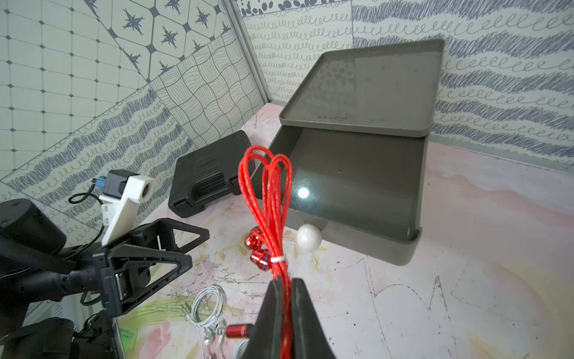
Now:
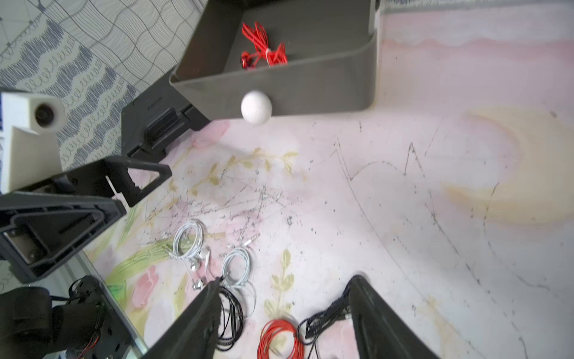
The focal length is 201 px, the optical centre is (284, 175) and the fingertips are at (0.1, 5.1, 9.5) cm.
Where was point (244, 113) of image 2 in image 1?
[297, 240]
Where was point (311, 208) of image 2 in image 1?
[332, 314]
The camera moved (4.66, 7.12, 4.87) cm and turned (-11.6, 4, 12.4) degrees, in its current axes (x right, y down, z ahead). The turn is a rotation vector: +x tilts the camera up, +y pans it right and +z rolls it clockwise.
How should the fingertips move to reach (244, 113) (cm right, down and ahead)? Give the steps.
Same point in image 1: (297, 240)
Lens distortion: small, but non-square pixels can throw off triangulation
Depth: about 18.5 cm
Right of the camera: about -3.7 cm
Down from the camera: about -5.3 cm
From the fingertips = (right, down, depth) - fingertips = (-3.7, -5.3, 18.5) - (0.1, 5.1, 9.5) = (-3.8, -10.4, 9.0) cm
Would the fingertips close on that exact spot? no
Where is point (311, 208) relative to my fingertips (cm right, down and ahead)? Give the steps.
Same point in image 1: (332, 314)
Lens distortion: small, but non-square pixels can throw off triangulation
Depth: about 31.3 cm
Right of the camera: about 4.2 cm
Down from the camera: about 4.9 cm
From the fingertips = (right, down, depth) - fingertips = (4.2, 4.9, 31.3) - (0.1, 5.1, 9.5) = (4.1, -0.2, 21.8) cm
Would the fingertips close on that exact spot? no
